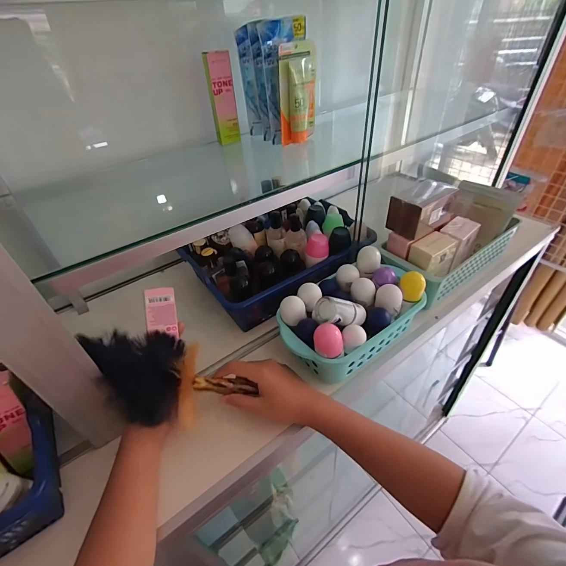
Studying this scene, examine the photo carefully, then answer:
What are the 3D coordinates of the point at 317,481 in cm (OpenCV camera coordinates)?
(13.9, 79.3, 122.4)

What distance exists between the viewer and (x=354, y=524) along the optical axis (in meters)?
1.143

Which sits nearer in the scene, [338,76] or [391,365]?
[338,76]

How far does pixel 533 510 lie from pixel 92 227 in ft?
2.542

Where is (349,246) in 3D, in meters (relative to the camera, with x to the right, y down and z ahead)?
(0.127, -0.070, 0.582)

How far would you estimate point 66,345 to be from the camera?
316mm

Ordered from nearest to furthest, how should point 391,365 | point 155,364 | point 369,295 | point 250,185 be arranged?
1. point 155,364
2. point 369,295
3. point 250,185
4. point 391,365

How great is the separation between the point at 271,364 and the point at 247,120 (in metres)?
0.470

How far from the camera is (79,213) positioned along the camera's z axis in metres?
0.581

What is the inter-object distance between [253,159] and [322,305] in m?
0.383

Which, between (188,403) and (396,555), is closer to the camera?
(188,403)

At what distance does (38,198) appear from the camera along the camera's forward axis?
521mm

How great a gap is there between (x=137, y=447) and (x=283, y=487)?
1068mm

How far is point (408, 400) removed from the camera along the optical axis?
4.793ft

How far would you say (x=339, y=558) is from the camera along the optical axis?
43.14 inches

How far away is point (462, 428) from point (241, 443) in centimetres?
129.9

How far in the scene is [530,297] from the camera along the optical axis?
1452mm

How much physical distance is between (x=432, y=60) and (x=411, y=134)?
0.993ft

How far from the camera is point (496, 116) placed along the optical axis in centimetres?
133.9

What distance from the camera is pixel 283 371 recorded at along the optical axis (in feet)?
1.387

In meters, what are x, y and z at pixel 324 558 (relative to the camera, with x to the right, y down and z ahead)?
(0.151, 0.986, 1.098)

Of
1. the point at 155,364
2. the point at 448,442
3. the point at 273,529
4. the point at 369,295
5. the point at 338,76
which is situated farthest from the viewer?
the point at 448,442
